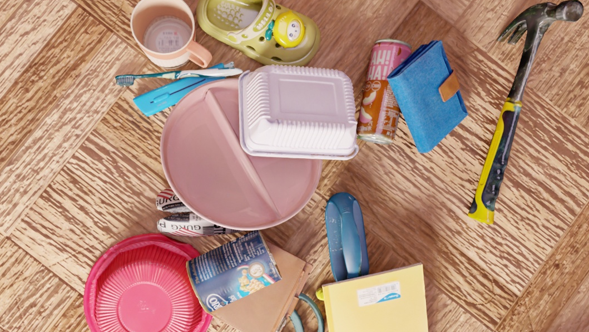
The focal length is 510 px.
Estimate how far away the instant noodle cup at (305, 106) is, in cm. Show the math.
Edge pixels: (238, 111), (355, 111)
Actual size across the view ≈ 16.4 cm
Size in the image = 355 - 238 = 117 px
Depth = focal length × actual size / size in the image = 510 × 16.4 / 117 = 71.5 cm
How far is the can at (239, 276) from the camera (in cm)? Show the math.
Edge pixels: (192, 290), (271, 253)
Actual size across the view ≈ 11.7 cm
Size in the image = √((271 - 192)² + (290 - 253)²) = 87 px
Depth = focal length × actual size / size in the image = 510 × 11.7 / 87 = 68.6 cm
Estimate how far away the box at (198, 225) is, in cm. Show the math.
Edge pixels: (164, 189), (236, 232)
Actual size across the view ≈ 12.1 cm
Size in the image = √((236 - 164)² + (232 - 189)²) = 84 px
Depth = focal length × actual size / size in the image = 510 × 12.1 / 84 = 73.5 cm
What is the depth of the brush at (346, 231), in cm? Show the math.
Edge pixels: (340, 192), (352, 278)
Actual size across the view ≈ 12.4 cm
Size in the image = √((352 - 340)² + (278 - 192)²) = 87 px
Depth = focal length × actual size / size in the image = 510 × 12.4 / 87 = 72.7 cm
